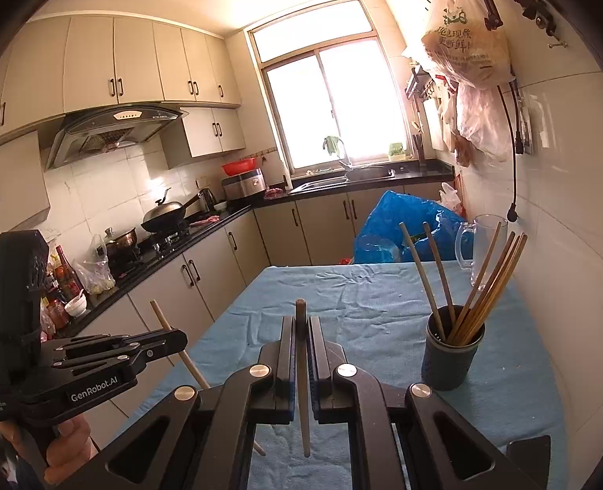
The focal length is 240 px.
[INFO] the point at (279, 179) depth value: 220.0 cm
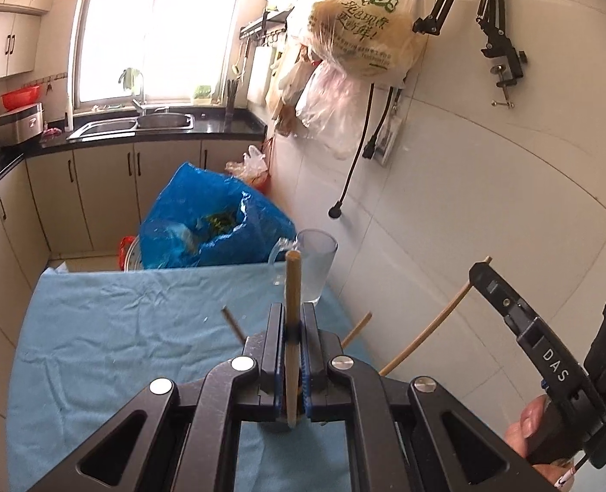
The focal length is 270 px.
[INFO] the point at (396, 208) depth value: 55.3 cm
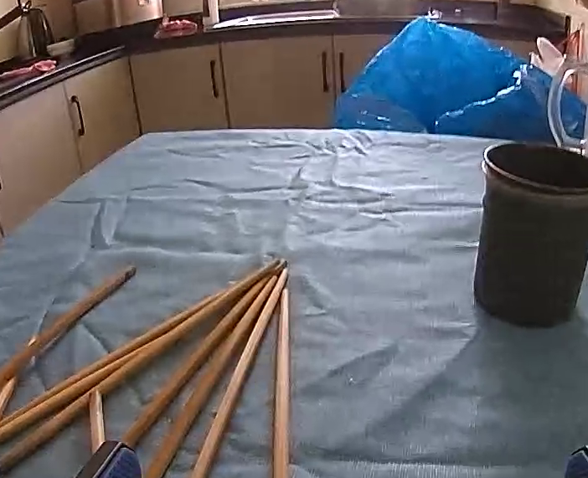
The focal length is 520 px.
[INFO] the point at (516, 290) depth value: 29.6 cm
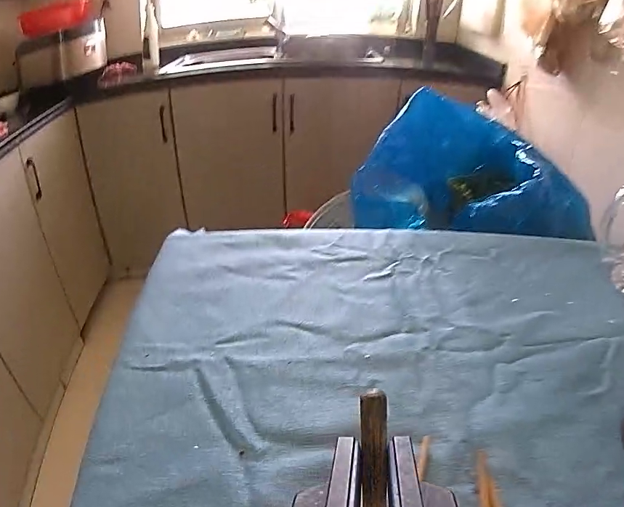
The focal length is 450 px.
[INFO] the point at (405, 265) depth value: 51.3 cm
